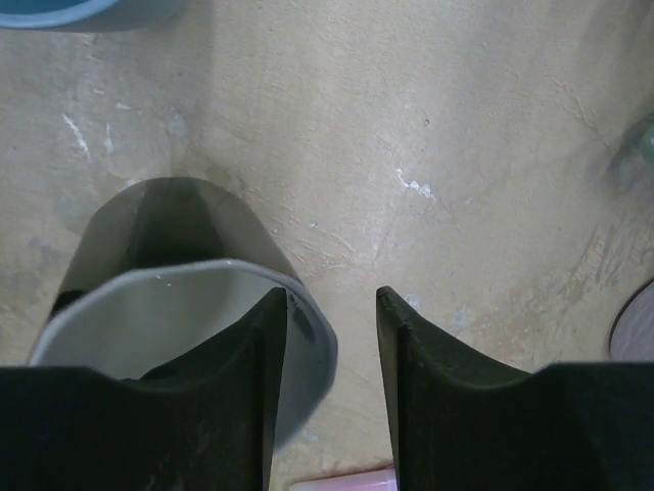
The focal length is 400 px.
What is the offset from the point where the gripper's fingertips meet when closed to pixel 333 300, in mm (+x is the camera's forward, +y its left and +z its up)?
(92, -1, -14)

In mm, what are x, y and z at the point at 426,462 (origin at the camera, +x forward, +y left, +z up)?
(74, -17, -40)

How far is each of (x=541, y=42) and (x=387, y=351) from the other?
0.597 ft

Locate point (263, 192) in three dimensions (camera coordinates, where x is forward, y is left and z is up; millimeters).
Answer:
(208, 37, 30)

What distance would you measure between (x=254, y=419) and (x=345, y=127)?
5.99 inches

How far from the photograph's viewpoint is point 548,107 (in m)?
0.215

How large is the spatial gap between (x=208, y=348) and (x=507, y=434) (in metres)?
0.066

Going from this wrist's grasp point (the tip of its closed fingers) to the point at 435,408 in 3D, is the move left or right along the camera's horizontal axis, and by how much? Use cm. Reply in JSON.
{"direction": "right", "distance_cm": 1.7}

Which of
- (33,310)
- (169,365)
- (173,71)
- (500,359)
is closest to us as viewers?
(169,365)

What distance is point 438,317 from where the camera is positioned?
260 millimetres

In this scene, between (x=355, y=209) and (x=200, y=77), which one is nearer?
(x=200, y=77)

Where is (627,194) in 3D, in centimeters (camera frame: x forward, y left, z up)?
(24.6, -18.3, 3.5)

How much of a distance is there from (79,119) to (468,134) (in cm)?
19.1

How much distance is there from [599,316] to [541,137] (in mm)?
148

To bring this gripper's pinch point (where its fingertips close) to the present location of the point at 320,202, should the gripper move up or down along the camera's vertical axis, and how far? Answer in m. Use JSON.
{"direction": "up", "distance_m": 0.042}

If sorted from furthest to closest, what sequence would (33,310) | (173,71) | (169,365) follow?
(33,310)
(173,71)
(169,365)

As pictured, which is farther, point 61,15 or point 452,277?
point 452,277

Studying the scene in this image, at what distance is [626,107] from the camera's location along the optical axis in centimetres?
22.2

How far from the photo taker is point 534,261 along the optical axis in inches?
10.03

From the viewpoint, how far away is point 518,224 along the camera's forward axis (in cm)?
24.2

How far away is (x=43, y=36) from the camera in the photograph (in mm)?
166

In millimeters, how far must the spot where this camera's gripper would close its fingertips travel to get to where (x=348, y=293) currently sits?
92

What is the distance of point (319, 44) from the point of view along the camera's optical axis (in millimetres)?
184

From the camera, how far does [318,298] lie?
0.784 feet

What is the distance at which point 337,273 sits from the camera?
9.23 inches

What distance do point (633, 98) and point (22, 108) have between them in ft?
1.011

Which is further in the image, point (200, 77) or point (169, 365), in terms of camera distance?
point (200, 77)
